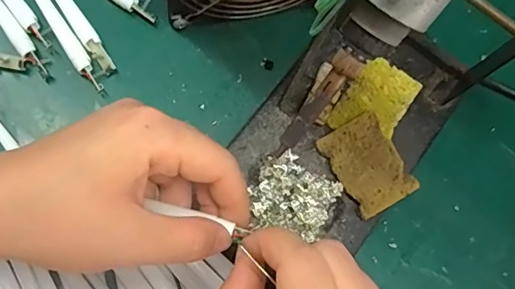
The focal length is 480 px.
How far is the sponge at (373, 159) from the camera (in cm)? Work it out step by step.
Edge pixels: (342, 125), (394, 204)
Real span ≈ 5.8 cm
Span in the image = √((394 − 342)² + (204 − 125)²) = 95 px
Distance from the camera = focal length × real span / span in the image = 480 × 5.8 / 95 = 29.3 cm
